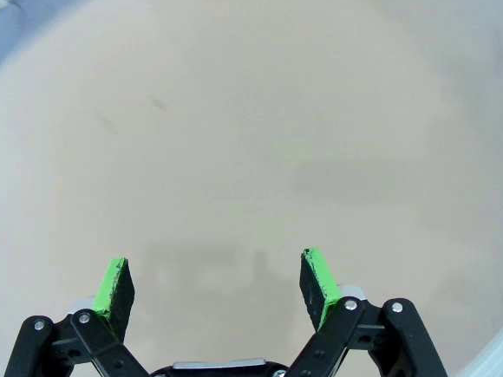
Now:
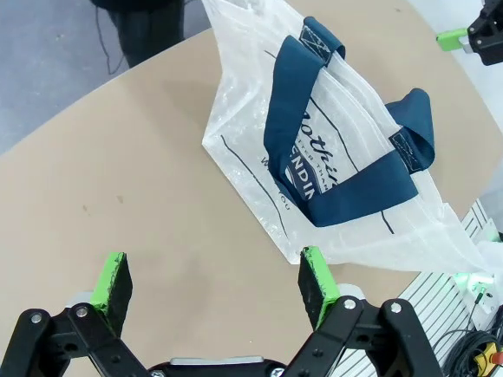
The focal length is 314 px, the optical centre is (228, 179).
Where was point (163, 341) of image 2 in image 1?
[215, 339]
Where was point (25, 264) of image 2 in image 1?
[13, 201]
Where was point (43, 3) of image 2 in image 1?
out of view
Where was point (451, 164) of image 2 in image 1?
out of view
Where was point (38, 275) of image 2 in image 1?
[28, 217]
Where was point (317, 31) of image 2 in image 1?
out of view
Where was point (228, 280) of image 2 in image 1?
[337, 236]
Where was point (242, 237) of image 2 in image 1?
[361, 164]
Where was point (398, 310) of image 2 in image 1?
on the gripper
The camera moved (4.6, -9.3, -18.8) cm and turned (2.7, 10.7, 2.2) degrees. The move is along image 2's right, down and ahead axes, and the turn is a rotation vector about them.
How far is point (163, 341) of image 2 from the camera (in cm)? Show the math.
Match in image 1: (215, 339)
Lens distortion: too large to triangulate
Depth by eye ≈ 42.7 cm
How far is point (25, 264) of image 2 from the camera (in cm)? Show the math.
Match in image 1: (13, 201)
Lens distortion: too large to triangulate
Depth by eye ≈ 42.6 cm
